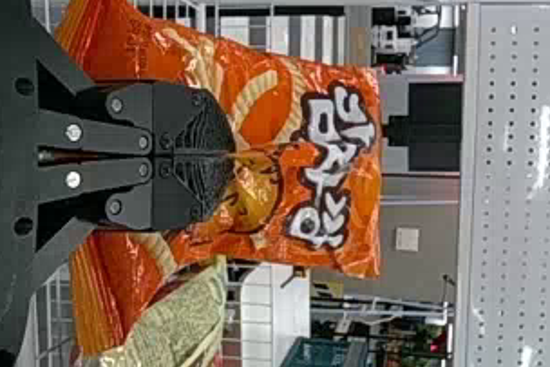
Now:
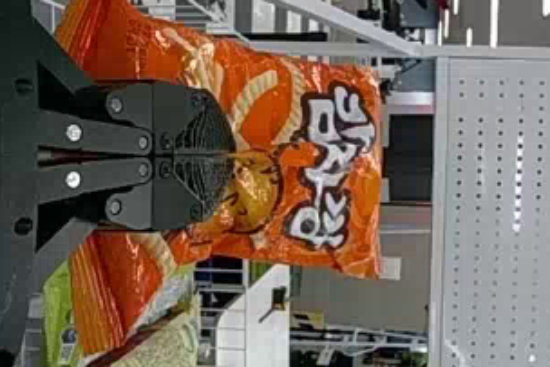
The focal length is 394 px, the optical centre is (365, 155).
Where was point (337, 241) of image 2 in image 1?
moved
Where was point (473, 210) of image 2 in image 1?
[503, 165]
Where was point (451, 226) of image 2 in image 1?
[480, 182]
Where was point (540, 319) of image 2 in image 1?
out of view
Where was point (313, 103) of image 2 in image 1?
moved
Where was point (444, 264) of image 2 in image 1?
[472, 221]
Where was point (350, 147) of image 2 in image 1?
moved
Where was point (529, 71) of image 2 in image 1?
out of view
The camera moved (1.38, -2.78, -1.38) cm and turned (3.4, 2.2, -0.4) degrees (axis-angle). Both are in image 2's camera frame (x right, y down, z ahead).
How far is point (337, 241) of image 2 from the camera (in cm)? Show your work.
Same point in image 1: it moved, so can't triangulate
Estimated depth: about 24.5 cm
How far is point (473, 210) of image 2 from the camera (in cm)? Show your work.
Same point in image 1: (503, 165)
Lens distortion: small
With the camera's turn undone = (503, 165) rotated by (-3.4, -2.2, 0.4) degrees = (487, 189)
Disparity in y = 189 - 210 = -21 px
Pixels from centre = 189 - 155 = 34 px
Depth = (focal length * move down - pixels from centre * move ahead) / disparity = (394 * (-2.78) - 34 * (-1.38)) / (-21) = (-1095.32 - (-46.92)) / (-21) = -1048.4 / (-21) = 49.9 cm
